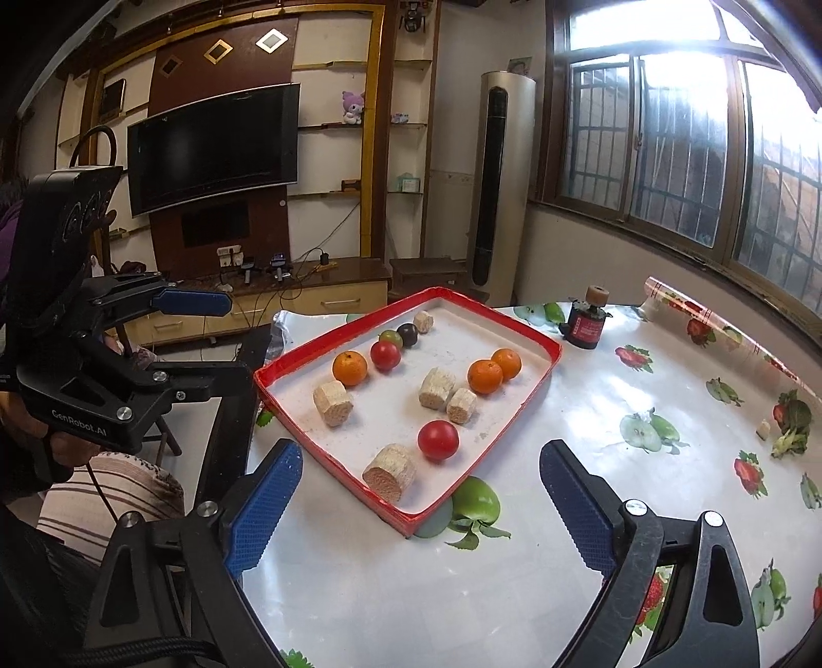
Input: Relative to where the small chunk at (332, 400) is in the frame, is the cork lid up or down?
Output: Up
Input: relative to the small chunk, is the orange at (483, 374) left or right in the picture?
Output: Right
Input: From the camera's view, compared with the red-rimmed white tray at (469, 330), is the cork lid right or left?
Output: Right
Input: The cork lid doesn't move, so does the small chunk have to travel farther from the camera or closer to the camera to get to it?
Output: Farther
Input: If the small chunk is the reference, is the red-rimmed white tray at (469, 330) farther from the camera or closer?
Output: Farther
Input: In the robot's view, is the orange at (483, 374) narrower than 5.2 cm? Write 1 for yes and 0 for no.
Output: 1
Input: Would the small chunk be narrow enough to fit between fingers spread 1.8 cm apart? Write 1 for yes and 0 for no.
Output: 0
